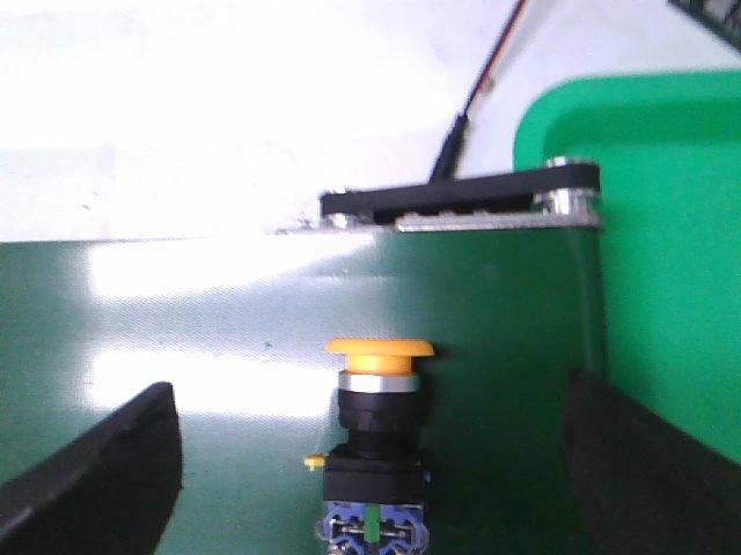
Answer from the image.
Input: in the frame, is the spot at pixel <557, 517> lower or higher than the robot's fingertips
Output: Lower
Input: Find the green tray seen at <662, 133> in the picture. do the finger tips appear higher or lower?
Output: Lower
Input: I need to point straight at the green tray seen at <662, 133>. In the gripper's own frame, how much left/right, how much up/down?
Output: Right: 5.5 in; up: 1.3 in
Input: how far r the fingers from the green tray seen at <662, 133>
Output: About 9.3 in
